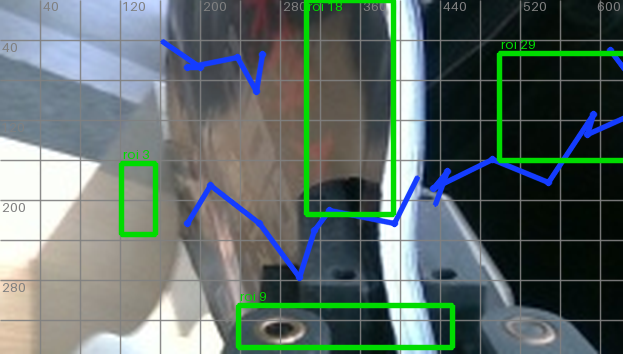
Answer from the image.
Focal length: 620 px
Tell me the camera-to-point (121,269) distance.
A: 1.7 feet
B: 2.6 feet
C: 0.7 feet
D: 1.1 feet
D
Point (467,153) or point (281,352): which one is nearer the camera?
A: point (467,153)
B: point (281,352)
B
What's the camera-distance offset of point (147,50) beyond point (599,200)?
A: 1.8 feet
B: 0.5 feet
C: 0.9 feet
A
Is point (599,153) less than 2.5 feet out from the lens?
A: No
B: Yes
A
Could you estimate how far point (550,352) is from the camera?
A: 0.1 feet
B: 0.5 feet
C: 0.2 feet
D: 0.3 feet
C
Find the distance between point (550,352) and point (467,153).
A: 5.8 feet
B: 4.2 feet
A
